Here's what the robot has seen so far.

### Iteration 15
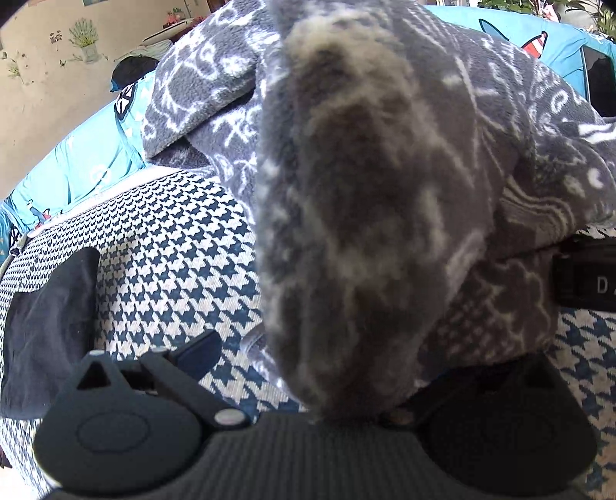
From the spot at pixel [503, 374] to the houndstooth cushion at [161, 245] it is thirty centimetres.

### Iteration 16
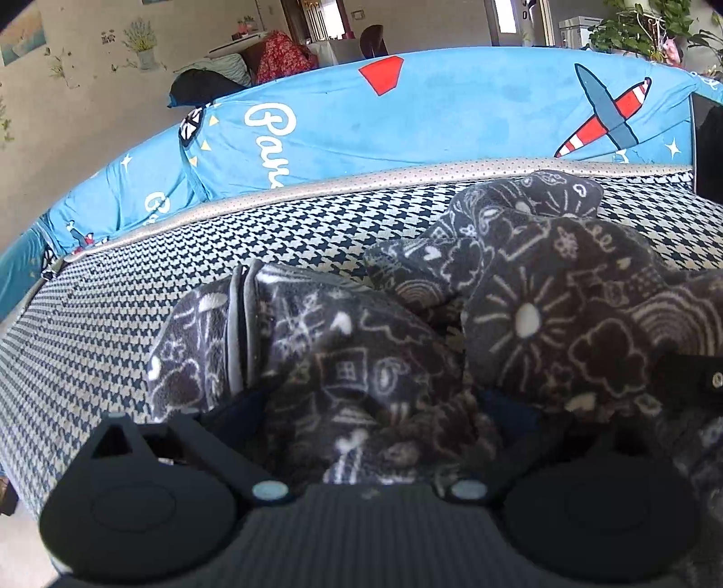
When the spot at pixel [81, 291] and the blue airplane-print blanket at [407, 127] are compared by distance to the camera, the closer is the blue airplane-print blanket at [407, 127].
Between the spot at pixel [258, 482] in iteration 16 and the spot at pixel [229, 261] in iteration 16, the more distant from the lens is the spot at pixel [229, 261] in iteration 16.

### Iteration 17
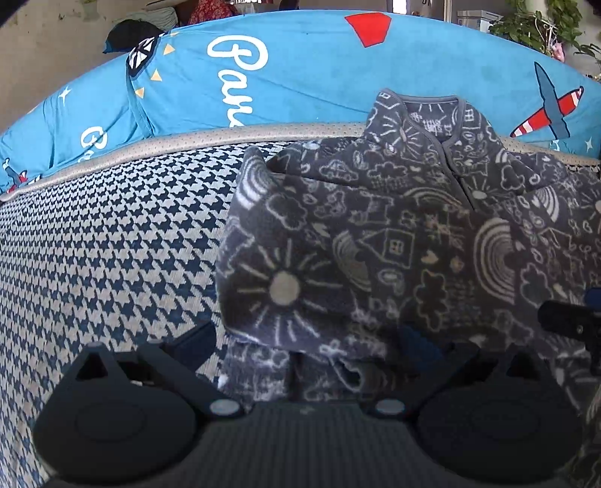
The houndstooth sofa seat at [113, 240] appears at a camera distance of twenty-three centimetres.
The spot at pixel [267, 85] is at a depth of thirty-one centimetres.
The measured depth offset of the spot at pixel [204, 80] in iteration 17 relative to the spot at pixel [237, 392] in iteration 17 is seventeen centimetres.
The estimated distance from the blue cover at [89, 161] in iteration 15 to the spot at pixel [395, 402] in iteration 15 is seventy-four centimetres.
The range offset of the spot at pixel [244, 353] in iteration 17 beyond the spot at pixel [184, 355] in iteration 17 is four centimetres.
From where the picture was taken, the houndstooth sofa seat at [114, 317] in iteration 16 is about thirty-seven centimetres away.
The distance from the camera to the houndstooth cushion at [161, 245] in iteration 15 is twenty-seven centimetres.
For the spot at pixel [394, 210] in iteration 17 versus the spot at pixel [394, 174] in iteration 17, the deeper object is the spot at pixel [394, 174] in iteration 17.
